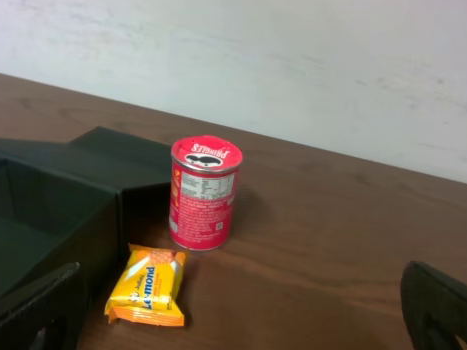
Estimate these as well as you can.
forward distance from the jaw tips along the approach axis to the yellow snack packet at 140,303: 4.4 inches.
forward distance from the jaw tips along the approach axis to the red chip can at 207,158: 8.5 inches.
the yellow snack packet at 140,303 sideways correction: Left by 3.0 inches.
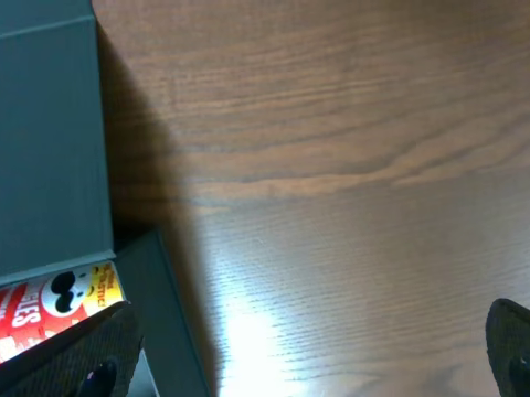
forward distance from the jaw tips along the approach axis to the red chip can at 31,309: 4.2 inches.
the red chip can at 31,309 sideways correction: Left by 7.1 inches.
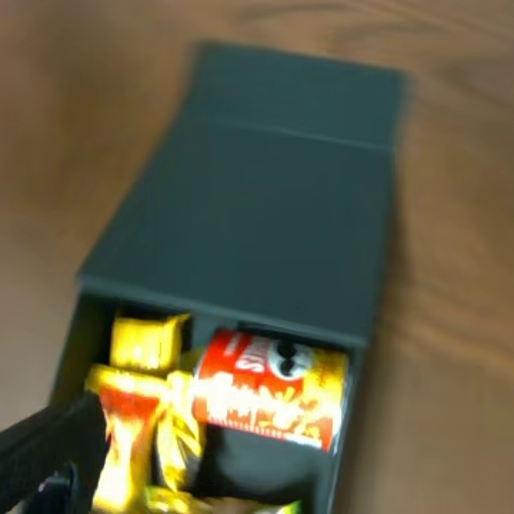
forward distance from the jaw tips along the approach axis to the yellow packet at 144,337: 8.7 inches.
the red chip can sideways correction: Left by 1.4 inches.
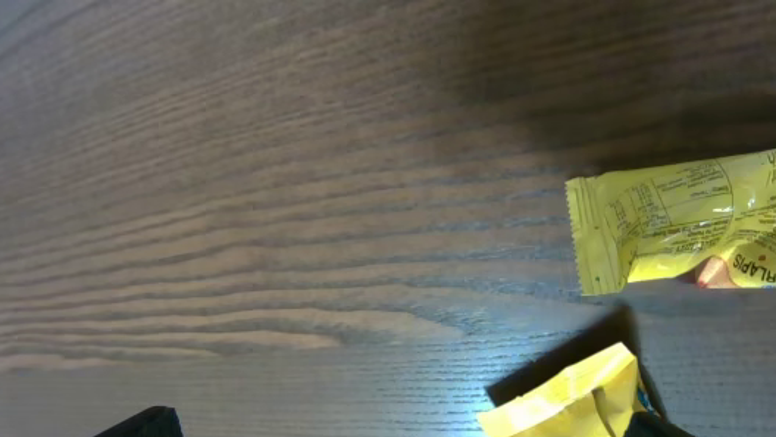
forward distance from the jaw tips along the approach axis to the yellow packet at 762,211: 2.5 inches.
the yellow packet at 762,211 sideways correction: Right by 4.3 inches.
